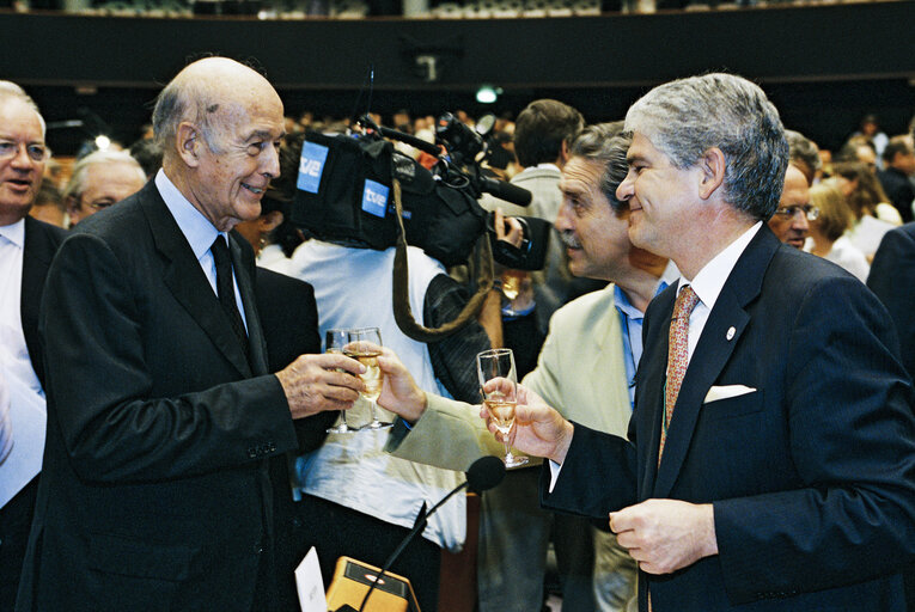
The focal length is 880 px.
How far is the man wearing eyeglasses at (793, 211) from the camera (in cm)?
328.3
